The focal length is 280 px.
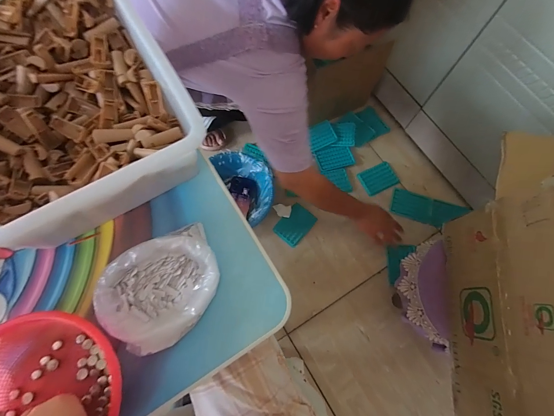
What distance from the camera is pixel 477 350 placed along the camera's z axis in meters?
0.50

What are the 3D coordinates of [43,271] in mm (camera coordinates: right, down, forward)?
(-309, 83, 374)

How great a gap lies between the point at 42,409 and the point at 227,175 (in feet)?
2.48

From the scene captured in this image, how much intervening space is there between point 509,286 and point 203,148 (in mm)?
890

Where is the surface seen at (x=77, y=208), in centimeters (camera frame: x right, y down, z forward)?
(-22.9, 0.0, 32.6)

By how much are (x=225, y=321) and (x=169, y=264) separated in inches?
4.07

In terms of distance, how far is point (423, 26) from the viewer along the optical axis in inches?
30.21

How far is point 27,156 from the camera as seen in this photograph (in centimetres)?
35.2

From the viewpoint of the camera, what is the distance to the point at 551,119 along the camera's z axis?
0.62 m

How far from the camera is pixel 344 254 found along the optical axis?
882 millimetres

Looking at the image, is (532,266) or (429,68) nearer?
(532,266)

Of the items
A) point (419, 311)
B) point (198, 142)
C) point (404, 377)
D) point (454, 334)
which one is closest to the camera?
point (198, 142)

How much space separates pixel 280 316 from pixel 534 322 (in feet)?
1.19

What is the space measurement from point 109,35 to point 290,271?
71.3 centimetres

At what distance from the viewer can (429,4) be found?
72.7 cm

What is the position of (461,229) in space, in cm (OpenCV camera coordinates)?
(38.8, 4.5, 59.7)

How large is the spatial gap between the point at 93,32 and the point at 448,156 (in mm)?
968

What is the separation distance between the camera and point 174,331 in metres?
0.34

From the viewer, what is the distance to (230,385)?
1.227 feet

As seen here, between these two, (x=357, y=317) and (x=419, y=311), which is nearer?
(x=419, y=311)

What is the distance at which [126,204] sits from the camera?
389mm

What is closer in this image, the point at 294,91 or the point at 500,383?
the point at 500,383

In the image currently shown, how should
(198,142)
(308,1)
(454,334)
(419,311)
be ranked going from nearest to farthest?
1. (198,142)
2. (308,1)
3. (454,334)
4. (419,311)
